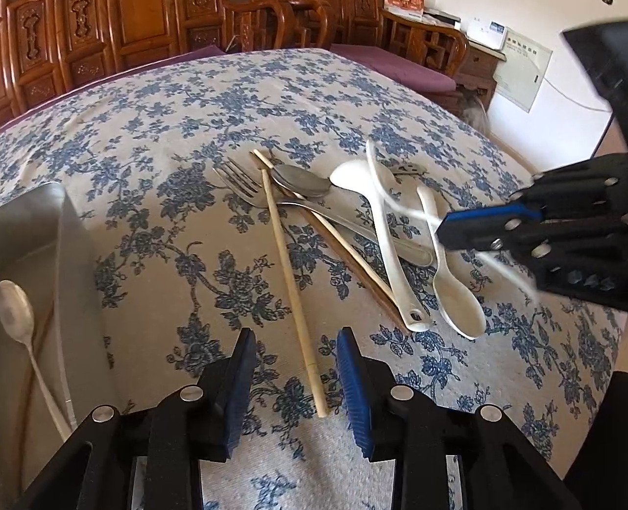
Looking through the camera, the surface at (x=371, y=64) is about 85.1 centimeters away.
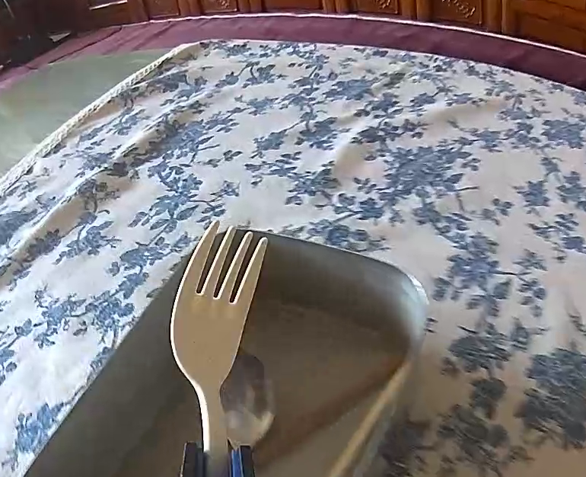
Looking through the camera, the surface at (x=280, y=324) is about 26.4 centimeters away.
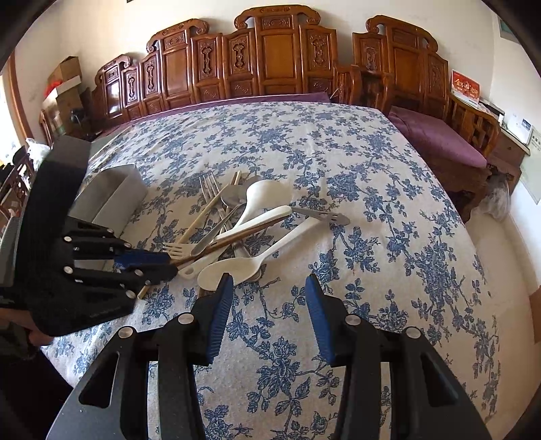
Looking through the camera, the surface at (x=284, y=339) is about 15.8 centimeters away.
